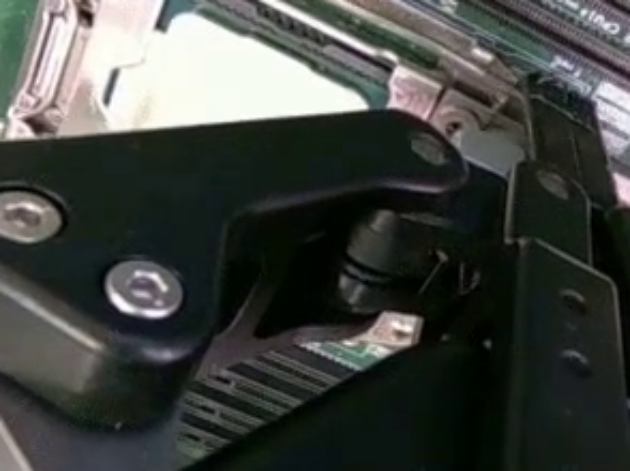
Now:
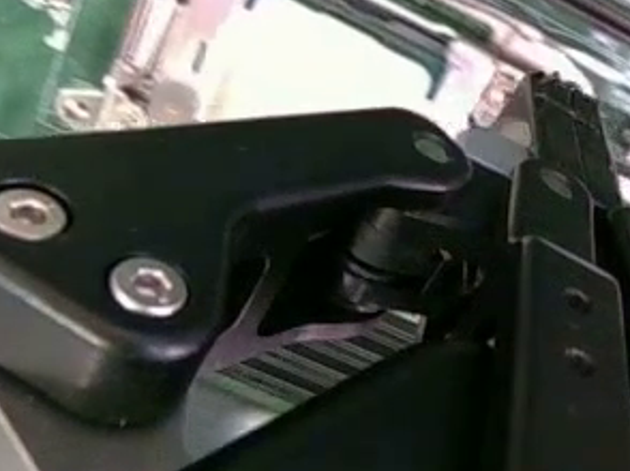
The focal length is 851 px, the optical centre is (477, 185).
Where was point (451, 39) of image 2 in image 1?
[392, 64]
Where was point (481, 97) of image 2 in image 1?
hidden
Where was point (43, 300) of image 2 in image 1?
on the gripper
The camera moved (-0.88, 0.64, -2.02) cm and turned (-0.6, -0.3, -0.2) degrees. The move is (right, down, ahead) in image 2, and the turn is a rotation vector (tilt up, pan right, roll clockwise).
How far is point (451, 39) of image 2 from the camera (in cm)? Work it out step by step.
In image 1: (392, 64)
Lens distortion: small
Corrected for the turn = (392, 64) rotated by (0.6, 0.3, 0.2) degrees = (397, 55)
Shift in x = 397 - 451 = -54 px
Pixels from centre = 397 - 477 = -80 px
Depth = (focal length × move right - pixels from centre × move ahead) / shift = (851 × (-0.88) - (-80) × (-2.02)) / (-54) = (-748.88 - 161.6) / (-54) = -910.48 / (-54) = 16.9 cm
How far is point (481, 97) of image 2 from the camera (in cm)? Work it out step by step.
In image 1: hidden, so can't triangulate
Depth by eye ≈ 17.8 cm
